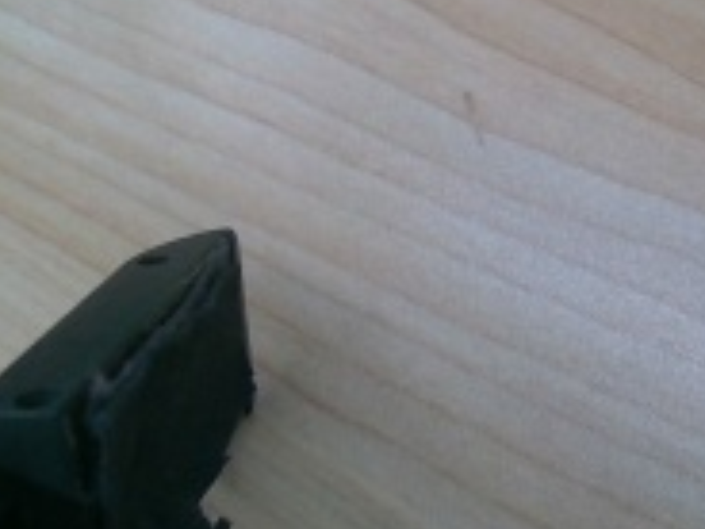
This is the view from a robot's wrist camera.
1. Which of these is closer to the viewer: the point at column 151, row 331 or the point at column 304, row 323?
The point at column 151, row 331
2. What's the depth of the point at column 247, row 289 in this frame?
112 millimetres
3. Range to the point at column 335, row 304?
109 millimetres
